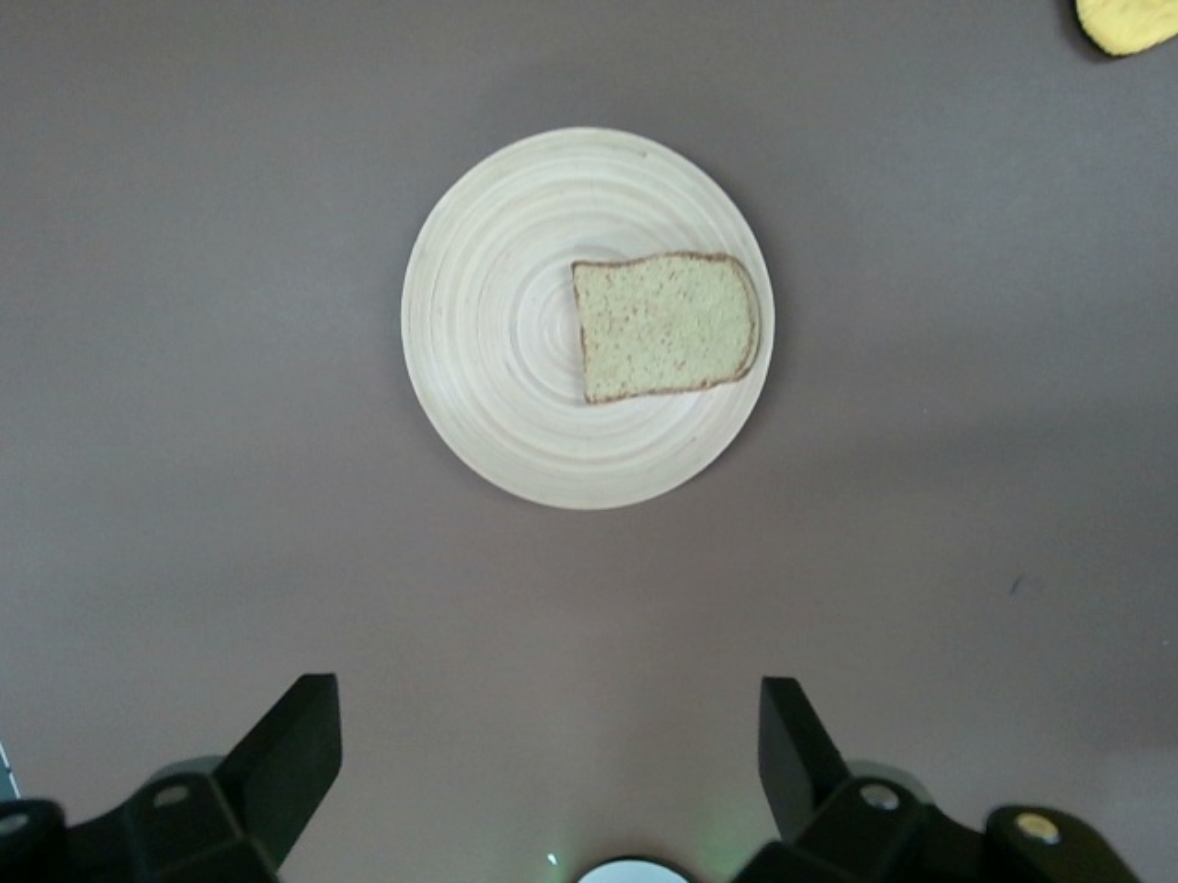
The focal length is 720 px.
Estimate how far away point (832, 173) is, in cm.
56.6
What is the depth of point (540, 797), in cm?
70.0
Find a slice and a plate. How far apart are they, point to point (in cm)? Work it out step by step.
Slice: at (669, 321), depth ~ 55.7 cm
Plate: at (562, 197), depth ~ 56.0 cm
Offset in the image plane ~ 12.8 cm
Depth offset = 56.0 - 55.7 = 0.3 cm
Straight-line distance = sqrt(offset in the image plane**2 + depth offset**2) = sqrt(12.8**2 + 0.3**2) = 12.8 cm
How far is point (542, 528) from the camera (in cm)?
64.6
